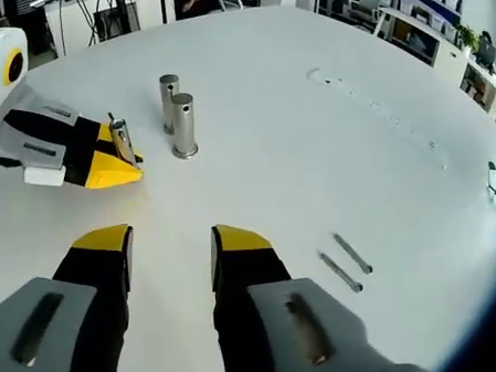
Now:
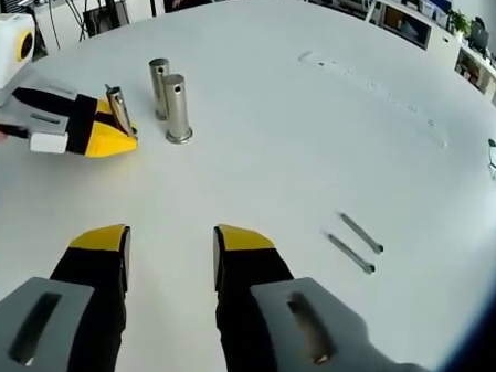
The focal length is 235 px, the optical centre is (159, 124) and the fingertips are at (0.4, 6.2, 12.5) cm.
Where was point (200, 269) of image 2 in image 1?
[199, 274]
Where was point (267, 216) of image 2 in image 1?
[265, 232]
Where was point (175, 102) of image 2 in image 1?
[183, 121]
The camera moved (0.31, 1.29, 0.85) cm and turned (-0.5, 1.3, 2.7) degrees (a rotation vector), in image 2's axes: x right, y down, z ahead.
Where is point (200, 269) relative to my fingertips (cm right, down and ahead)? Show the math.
Same point in image 1: (199, 274)
Lens distortion: too large to triangulate
Estimated depth ≈ 13.3 cm
Right of the camera ≈ 2.8 cm
Down from the camera ≈ 9.7 cm
From the fingertips = (right, down, depth) - fingertips = (2.8, 9.7, 13.3) - (0.4, 6.2, 12.5) = (2.4, 3.5, 0.8) cm
If I closed now, would that point be between the fingertips? no
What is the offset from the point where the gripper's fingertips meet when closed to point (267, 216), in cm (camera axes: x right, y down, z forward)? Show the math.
Same point in image 1: (265, 232)
Lens distortion: too large to triangulate
Estimated depth ≈ 15.3 cm
Right of the camera ≈ 8.2 cm
Down from the camera ≈ 7.0 cm
From the fingertips = (right, down, depth) - fingertips = (8.2, 7.0, 15.3) - (0.4, 6.2, 12.5) = (7.8, 0.8, 2.8) cm
If I closed now, would that point be between the fingertips? no
